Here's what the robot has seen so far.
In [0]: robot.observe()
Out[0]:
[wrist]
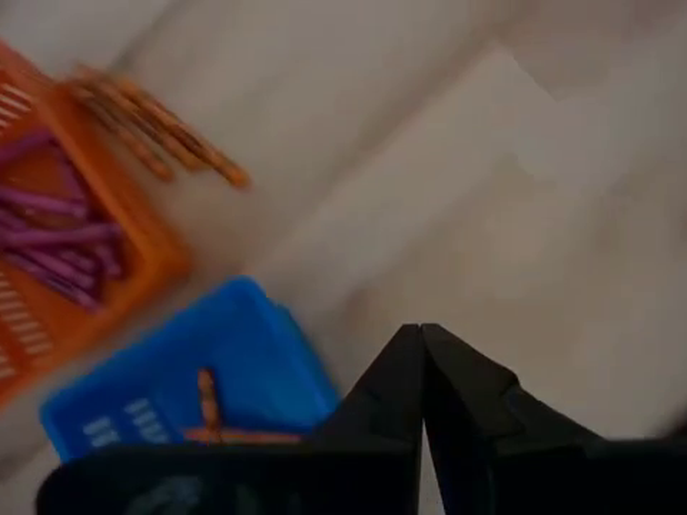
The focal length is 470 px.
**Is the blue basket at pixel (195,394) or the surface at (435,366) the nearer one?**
The surface at (435,366).

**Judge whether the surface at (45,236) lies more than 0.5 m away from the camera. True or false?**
False.

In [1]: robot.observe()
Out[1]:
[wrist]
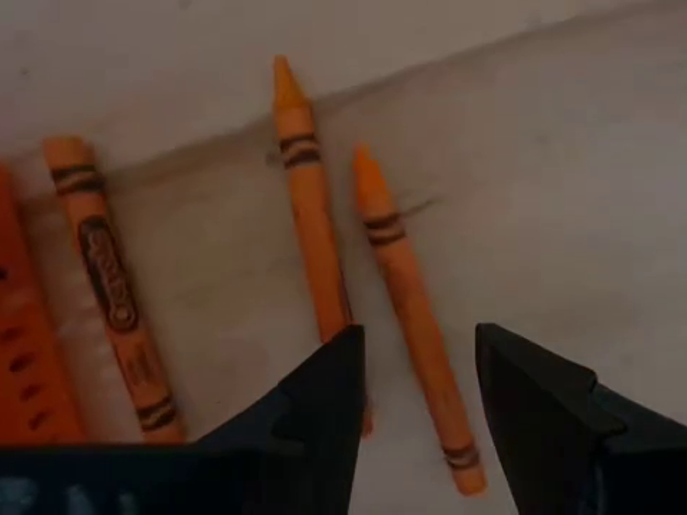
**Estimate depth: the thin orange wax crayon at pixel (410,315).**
0.111 m.

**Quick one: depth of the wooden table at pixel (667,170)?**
0.105 m.

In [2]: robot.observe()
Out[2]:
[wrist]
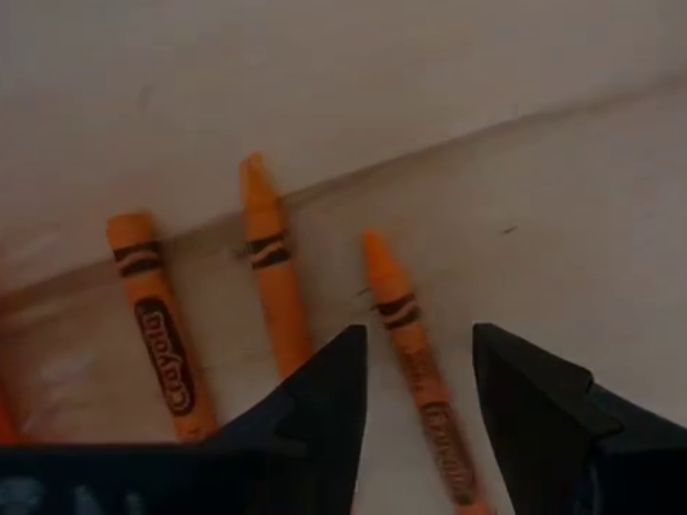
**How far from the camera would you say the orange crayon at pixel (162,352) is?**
0.114 m.

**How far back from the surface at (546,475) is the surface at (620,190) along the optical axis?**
0.037 m.

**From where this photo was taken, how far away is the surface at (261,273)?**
0.108 m.

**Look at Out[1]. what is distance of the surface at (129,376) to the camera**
0.118 m.

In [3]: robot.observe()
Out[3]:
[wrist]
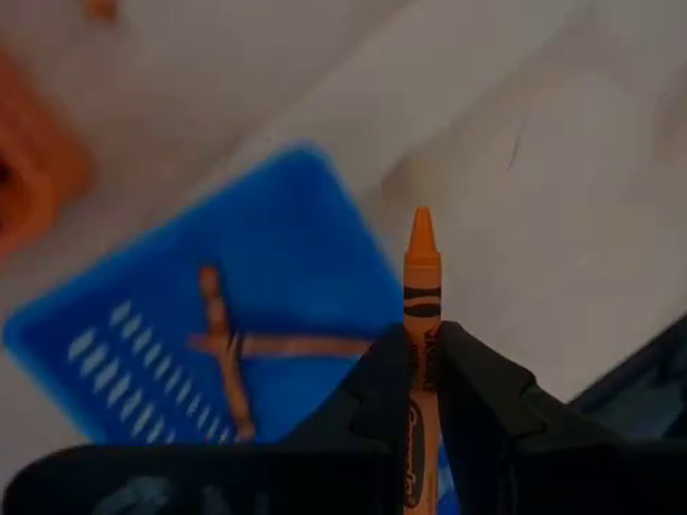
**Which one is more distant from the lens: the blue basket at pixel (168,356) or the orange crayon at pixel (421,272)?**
The blue basket.

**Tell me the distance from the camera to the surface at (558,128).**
0.196 m.

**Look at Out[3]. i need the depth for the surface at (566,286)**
0.216 m.

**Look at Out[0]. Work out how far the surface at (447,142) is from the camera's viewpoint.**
0.235 m.

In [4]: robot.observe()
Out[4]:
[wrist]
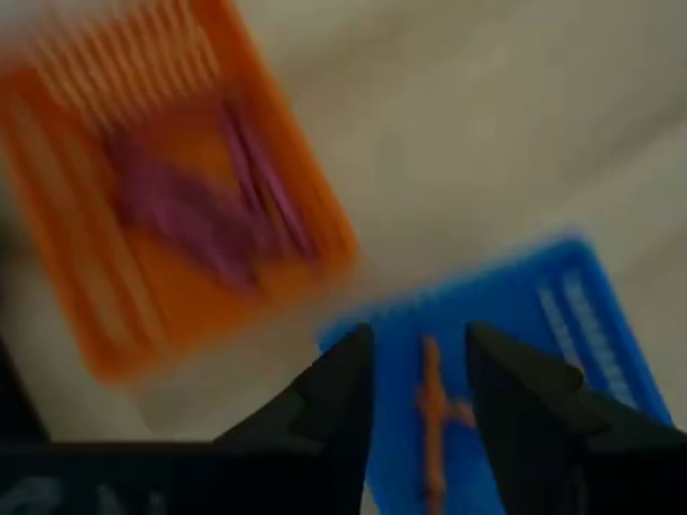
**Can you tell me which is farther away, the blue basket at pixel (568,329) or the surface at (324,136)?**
The surface at (324,136).

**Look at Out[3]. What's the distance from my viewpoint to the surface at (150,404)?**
0.185 m.

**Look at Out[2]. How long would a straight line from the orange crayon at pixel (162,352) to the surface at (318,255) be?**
0.044 m.

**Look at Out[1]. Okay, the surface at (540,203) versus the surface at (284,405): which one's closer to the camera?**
The surface at (284,405).

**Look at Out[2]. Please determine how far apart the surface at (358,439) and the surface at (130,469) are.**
0.063 m.

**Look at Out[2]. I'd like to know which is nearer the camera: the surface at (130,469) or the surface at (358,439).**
The surface at (130,469).

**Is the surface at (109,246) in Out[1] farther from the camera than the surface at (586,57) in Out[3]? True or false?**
False.

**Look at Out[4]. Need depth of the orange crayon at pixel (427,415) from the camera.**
0.215 m.

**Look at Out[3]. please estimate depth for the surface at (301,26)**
0.183 m.

